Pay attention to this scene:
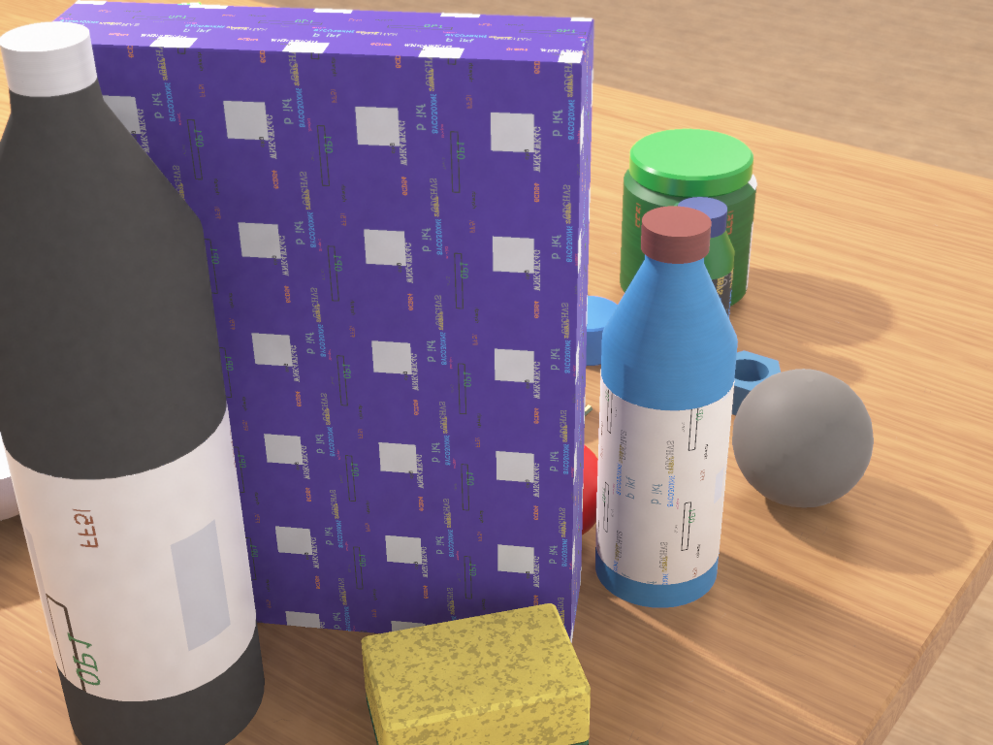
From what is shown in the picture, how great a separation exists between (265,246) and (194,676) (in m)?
0.182

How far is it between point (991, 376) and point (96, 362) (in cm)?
57.4

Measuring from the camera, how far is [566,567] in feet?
2.133

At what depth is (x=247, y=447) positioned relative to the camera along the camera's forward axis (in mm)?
640

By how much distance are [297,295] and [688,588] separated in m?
0.248

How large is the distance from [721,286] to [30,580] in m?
0.431

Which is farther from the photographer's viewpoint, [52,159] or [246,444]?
[246,444]

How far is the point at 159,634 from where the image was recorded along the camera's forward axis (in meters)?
0.583

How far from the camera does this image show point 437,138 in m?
0.546

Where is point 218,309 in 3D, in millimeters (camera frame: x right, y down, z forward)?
(-117, -26, 603)

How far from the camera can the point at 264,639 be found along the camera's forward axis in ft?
2.255

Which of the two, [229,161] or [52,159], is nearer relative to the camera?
[52,159]

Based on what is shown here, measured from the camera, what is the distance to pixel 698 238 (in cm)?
61.5

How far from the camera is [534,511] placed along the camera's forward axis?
635 mm

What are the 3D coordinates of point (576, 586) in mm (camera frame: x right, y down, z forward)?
(38, 103, 689)

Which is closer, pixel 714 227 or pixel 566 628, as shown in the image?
pixel 566 628

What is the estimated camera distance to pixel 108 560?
1.831 feet
